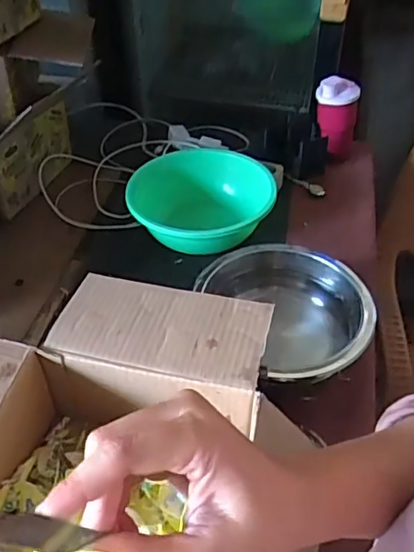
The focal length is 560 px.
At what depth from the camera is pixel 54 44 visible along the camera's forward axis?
1.015m

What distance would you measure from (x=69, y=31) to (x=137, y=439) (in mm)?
986

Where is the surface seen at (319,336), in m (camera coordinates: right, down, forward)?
(0.148, 0.079, 0.743)

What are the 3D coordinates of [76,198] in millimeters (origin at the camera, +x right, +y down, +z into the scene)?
(-236, -140, 998)

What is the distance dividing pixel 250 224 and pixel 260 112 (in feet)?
2.019

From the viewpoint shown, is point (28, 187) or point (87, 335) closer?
point (87, 335)

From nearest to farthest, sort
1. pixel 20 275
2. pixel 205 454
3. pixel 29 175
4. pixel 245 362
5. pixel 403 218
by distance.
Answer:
pixel 205 454 → pixel 245 362 → pixel 20 275 → pixel 29 175 → pixel 403 218

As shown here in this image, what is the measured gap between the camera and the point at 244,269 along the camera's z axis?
2.604 ft

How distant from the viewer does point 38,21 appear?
0.957 metres

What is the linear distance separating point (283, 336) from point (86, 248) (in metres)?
0.360

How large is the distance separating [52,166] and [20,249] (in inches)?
8.11

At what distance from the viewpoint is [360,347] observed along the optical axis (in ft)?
2.168

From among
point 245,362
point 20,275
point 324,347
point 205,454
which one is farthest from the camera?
point 20,275

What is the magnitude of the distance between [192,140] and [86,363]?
621 millimetres

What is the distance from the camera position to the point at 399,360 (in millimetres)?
1044

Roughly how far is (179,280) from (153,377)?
1.119 feet

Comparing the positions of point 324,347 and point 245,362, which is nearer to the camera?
point 245,362

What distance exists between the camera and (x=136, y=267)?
0.900 metres

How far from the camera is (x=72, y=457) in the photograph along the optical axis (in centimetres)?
59.9

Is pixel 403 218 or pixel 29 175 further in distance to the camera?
pixel 403 218

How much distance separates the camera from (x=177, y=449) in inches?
8.50

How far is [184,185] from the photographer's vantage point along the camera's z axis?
0.929m

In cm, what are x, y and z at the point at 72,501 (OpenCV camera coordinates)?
(-4.9, 8.2, 20.3)
